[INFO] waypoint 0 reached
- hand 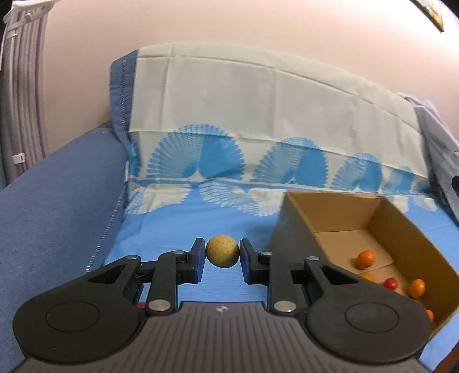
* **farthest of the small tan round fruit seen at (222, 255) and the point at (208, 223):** the point at (208, 223)
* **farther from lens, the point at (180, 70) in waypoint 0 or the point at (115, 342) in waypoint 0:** the point at (180, 70) in waypoint 0
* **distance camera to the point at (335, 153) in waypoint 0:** 64.8 cm
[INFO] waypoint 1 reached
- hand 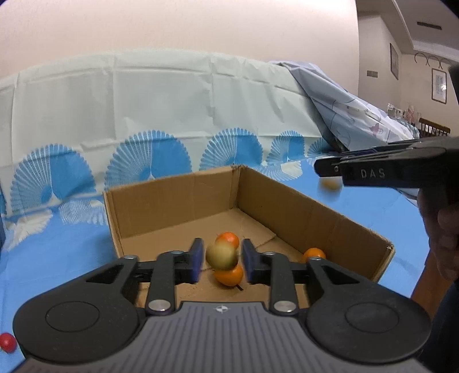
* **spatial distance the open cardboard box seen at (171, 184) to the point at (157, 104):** 32.1 cm
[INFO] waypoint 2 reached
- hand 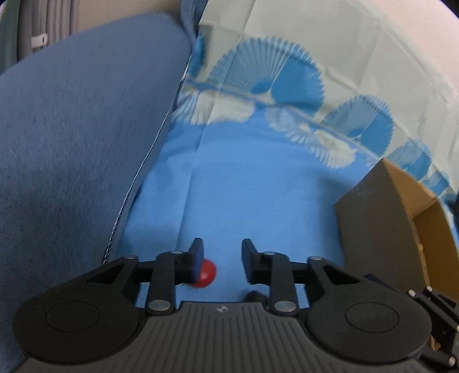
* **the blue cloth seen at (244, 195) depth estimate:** 31.6 cm
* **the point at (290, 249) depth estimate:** 28.8 cm
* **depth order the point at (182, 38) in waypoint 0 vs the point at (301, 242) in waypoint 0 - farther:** the point at (182, 38) in waypoint 0
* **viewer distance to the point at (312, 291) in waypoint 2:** 7.9 cm
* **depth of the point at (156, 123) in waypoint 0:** 53.2 cm
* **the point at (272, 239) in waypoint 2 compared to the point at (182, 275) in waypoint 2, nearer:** the point at (182, 275) in waypoint 2
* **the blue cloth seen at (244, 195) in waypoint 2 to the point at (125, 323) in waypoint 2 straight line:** 27.6 cm
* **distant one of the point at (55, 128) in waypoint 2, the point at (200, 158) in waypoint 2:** the point at (200, 158) in waypoint 2
